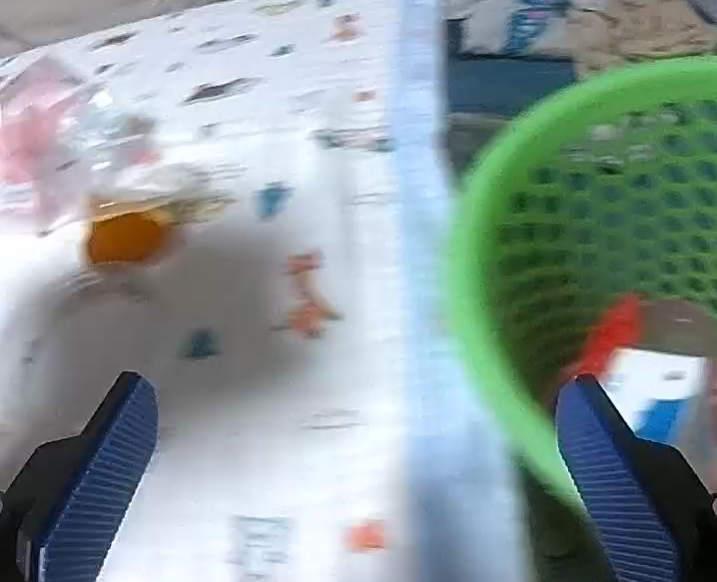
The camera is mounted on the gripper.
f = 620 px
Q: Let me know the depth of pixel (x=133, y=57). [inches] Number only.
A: 19.8
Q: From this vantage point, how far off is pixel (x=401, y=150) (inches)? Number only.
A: 13.3
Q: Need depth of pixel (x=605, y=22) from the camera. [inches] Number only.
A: 35.4
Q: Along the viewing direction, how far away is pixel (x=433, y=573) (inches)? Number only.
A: 7.2
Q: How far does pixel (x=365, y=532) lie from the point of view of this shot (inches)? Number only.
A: 7.8
